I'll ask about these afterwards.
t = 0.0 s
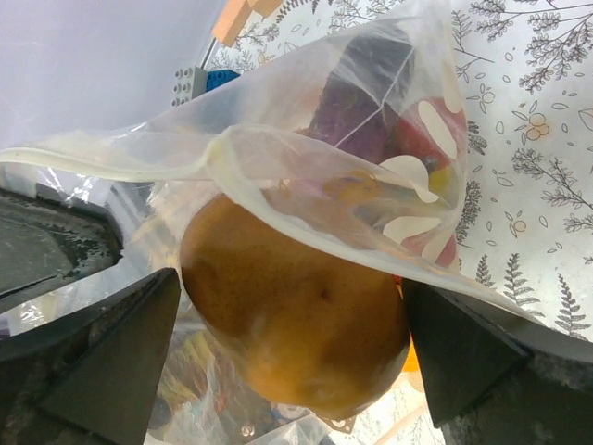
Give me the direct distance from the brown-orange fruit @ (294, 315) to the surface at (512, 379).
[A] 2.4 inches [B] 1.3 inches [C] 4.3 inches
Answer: A
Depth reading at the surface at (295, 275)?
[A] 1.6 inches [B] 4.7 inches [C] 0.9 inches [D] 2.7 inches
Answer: B
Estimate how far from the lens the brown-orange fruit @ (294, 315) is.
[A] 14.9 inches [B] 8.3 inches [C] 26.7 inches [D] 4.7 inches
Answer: D
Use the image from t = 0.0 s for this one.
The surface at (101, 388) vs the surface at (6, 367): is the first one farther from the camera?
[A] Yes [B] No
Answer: A
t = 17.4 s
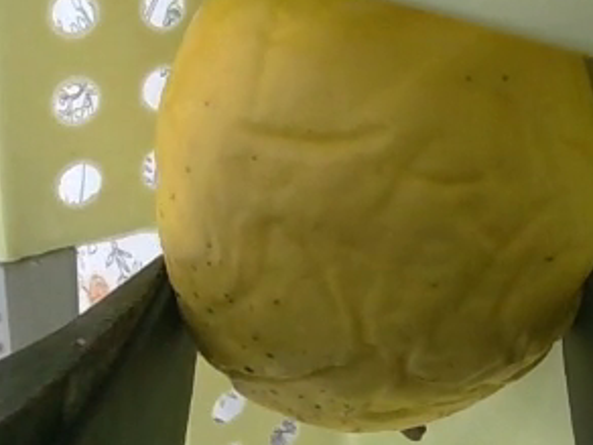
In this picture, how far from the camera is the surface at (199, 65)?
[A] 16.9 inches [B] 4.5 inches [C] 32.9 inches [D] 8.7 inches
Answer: B
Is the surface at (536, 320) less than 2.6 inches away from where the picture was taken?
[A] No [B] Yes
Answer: A
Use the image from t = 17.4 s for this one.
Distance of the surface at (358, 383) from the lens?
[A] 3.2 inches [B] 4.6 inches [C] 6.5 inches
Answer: B
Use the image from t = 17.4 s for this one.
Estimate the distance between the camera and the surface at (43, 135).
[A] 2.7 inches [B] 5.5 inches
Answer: B
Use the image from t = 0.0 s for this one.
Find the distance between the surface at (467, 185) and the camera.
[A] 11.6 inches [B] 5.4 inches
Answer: A
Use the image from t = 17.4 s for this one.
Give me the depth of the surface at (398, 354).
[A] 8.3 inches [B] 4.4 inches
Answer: B
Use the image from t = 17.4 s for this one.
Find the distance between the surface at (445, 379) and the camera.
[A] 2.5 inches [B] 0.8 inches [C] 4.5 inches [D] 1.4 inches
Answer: C
